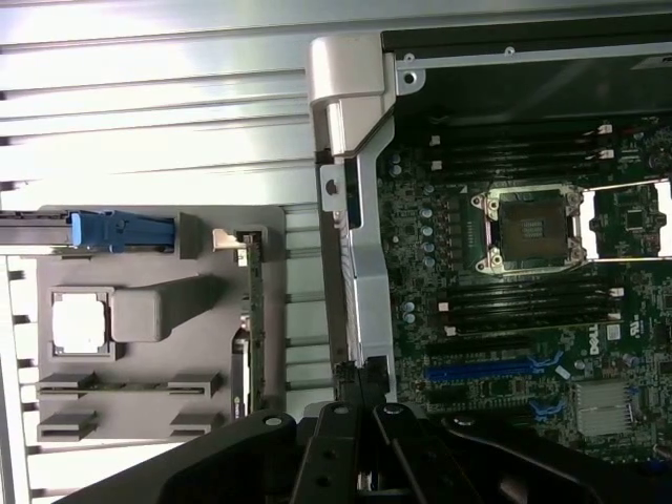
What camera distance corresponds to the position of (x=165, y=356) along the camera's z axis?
1.194 ft

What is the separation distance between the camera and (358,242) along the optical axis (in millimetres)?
217

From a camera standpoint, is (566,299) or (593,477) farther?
(566,299)

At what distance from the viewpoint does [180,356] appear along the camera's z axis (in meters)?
0.364

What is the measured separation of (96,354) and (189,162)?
184 millimetres

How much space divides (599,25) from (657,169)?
0.209m

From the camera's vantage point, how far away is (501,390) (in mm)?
356

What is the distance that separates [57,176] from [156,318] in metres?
0.232

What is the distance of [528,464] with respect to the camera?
3.37 inches

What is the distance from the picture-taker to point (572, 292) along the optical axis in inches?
13.87

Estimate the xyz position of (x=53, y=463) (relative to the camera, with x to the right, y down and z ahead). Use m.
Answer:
(-0.258, 0.189, 0.374)

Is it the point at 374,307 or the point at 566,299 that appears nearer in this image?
the point at 374,307

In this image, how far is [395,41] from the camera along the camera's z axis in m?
0.199

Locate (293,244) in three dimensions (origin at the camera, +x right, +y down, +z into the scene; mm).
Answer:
(-37, -12, 370)

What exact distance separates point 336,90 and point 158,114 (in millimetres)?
232

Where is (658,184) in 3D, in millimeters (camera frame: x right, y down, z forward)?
(245, -55, 309)

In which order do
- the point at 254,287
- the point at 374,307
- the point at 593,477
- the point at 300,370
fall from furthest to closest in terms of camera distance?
the point at 300,370
the point at 254,287
the point at 374,307
the point at 593,477

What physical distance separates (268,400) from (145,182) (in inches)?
8.72

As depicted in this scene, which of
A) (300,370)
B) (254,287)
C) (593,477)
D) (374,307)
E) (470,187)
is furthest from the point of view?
(300,370)

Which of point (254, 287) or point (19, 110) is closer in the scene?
point (254, 287)

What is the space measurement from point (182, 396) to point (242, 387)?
0.268 feet

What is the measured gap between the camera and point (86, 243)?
0.207m

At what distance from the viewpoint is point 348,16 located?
359mm
